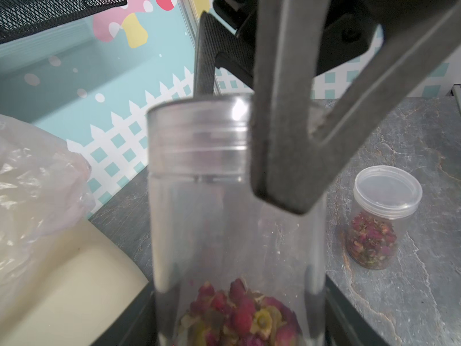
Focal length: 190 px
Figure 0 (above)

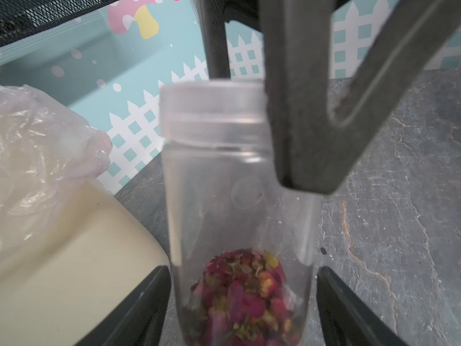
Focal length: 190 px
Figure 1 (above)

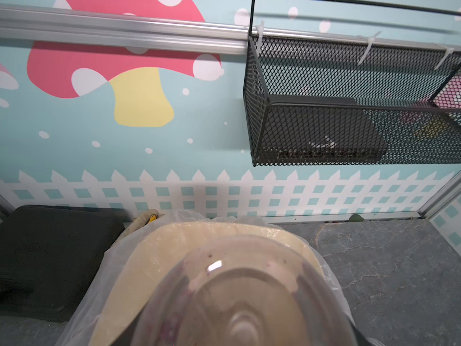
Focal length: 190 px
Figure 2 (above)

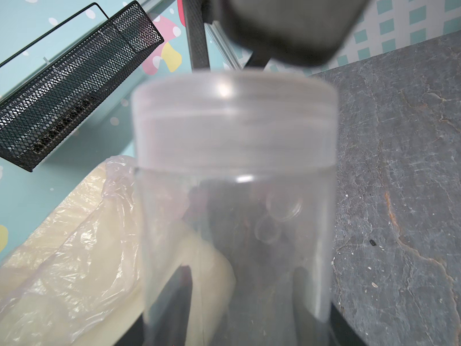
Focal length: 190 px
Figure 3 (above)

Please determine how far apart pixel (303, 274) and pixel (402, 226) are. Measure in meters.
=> 0.181 m
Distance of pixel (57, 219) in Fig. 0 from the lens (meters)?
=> 0.123 m
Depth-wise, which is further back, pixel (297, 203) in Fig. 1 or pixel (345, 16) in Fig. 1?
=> Pixel (345, 16) in Fig. 1
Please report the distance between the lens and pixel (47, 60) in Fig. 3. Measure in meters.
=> 0.472 m
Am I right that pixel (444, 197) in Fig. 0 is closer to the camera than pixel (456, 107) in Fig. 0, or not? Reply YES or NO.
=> YES
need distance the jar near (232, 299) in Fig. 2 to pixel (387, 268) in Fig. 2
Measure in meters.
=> 0.602 m
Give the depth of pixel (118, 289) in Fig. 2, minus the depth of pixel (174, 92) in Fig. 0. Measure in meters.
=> -0.517 m
